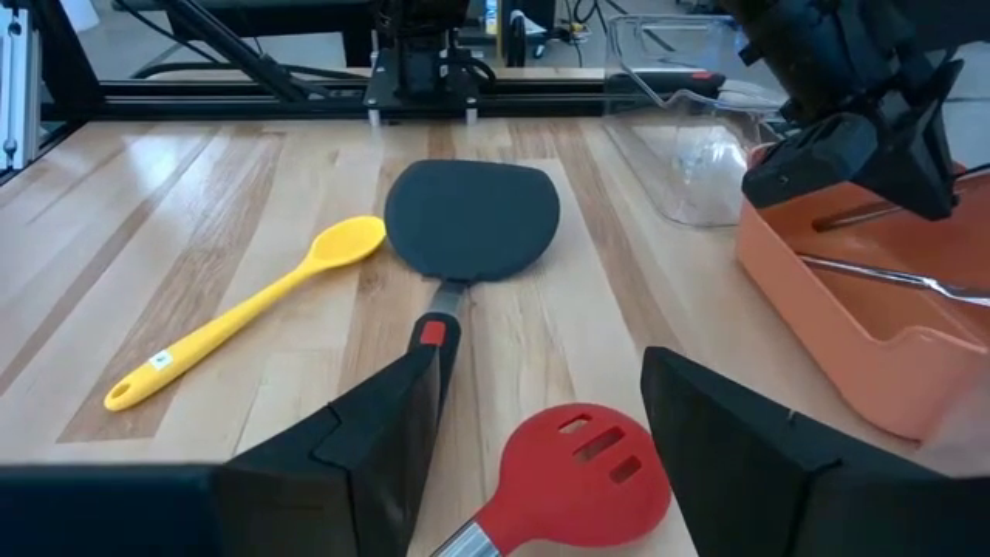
Please say distance from gripper finger tip until the orange bin seen at (894, 341).
=> 21.6cm.
Forward gap along the gripper's pointing direction between gripper tips and the utensil seen at (351, 239)?
=> 25.8cm.
Could you tell me how far to the left or right the utensil seen at (351, 239) is from the fingers?
=> Left 11.5cm.
